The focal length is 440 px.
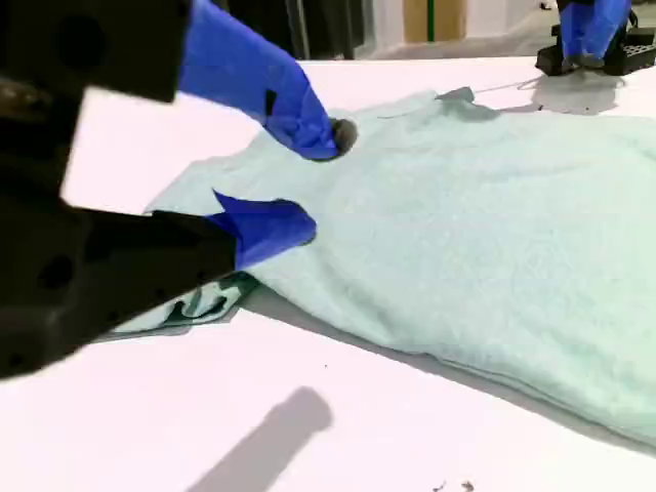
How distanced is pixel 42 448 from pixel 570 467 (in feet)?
0.480

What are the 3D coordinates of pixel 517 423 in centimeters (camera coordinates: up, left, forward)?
(-5.7, -4.6, 12.4)

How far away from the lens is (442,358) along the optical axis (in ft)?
0.473

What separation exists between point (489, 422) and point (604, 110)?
0.946 feet

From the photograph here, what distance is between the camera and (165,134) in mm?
383

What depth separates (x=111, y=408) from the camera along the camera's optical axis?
0.143 meters

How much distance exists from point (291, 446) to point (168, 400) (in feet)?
0.150

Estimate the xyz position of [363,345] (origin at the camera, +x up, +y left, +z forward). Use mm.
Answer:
(-42, -4, 154)

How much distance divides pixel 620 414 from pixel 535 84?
350mm

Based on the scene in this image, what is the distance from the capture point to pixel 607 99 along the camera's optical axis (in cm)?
33.9

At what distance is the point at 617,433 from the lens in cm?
11.9

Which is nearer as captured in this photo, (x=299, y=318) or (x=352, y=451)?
(x=352, y=451)

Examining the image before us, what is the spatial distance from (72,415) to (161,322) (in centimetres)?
4.2

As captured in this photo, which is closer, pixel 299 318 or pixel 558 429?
pixel 558 429

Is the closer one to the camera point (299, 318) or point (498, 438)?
point (498, 438)

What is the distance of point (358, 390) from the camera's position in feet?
0.454

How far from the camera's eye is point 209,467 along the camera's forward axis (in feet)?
0.401

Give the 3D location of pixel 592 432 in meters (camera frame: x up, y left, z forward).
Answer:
(-0.057, -0.064, 0.120)

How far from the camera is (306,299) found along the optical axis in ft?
0.564

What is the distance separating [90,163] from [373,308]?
283mm

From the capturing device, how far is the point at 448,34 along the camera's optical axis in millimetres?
2167
